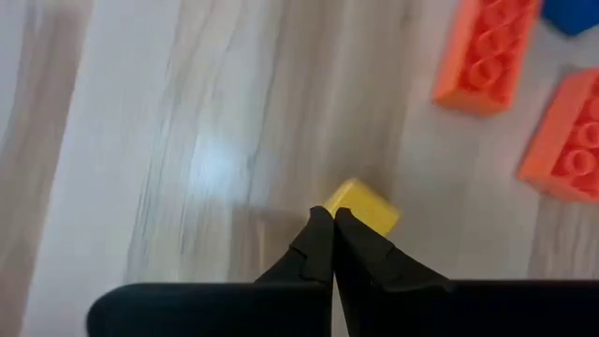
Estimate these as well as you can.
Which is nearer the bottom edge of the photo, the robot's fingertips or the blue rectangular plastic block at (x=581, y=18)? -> The robot's fingertips are nearer the bottom of the photo than the blue rectangular plastic block at (x=581, y=18).
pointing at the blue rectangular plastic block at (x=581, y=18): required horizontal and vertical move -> 0.139 m to the right and 0.077 m up, roughly.
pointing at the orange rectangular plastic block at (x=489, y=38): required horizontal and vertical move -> 0.087 m to the right and 0.067 m up, roughly.
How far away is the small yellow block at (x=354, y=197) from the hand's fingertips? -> I estimate 0.038 m.
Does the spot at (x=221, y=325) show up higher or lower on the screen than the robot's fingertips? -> The spot at (x=221, y=325) is lower in the picture.
